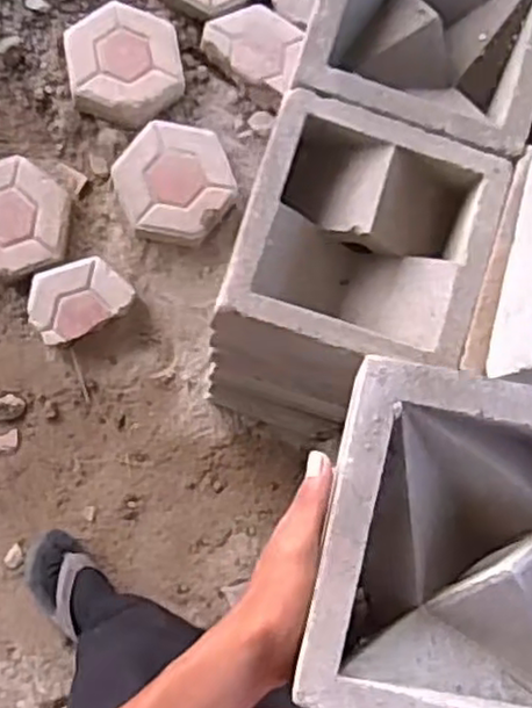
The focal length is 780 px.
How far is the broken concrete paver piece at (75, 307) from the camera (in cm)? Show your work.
Opposite edges: (30, 324), (120, 276)
True span: about 18.2 cm
Span in pixels = sqrt((120 - 30)^2 + (324 - 276)^2) = 102 px
Depth = focal length * true span / span in pixels = 780 * 18.2 / 102 = 139.2 cm
